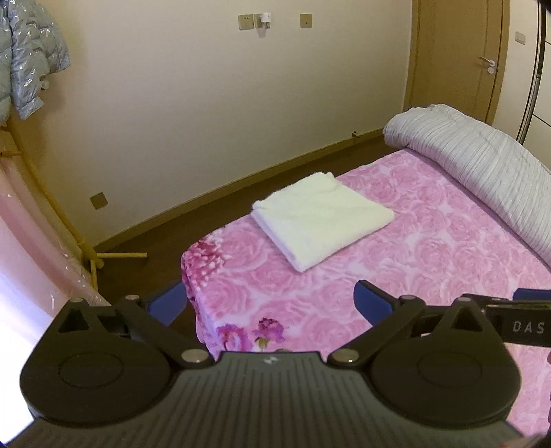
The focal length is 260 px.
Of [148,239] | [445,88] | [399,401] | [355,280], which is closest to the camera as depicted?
[399,401]

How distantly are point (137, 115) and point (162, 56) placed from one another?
30.9 centimetres

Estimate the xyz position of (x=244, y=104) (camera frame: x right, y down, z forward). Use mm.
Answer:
(-146, -628, 1294)

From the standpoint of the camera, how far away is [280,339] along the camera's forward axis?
45.8cm

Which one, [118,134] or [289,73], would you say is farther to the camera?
[289,73]

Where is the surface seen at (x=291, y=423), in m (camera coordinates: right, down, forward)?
(0.004, 0.041, 0.039)

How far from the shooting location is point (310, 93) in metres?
1.456

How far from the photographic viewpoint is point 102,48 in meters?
0.749

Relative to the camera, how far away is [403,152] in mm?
919

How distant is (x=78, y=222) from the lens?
1123 millimetres

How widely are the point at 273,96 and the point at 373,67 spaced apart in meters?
0.903

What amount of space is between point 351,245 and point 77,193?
1.295 m

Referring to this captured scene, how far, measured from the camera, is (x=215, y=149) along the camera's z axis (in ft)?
4.478

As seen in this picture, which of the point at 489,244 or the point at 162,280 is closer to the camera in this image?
the point at 489,244

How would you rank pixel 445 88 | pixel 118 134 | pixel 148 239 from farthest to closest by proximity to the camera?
pixel 445 88 → pixel 148 239 → pixel 118 134

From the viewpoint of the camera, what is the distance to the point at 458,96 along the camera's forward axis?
151.4cm

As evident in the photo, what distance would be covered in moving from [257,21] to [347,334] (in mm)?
1396

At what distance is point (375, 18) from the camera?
4.334ft

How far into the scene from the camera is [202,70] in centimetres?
107.3

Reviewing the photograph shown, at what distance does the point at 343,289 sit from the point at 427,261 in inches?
10.32

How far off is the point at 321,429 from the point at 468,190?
103.7cm

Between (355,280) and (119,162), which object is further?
(119,162)

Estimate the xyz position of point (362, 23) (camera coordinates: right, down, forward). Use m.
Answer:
(0.637, -1.361, 1.305)
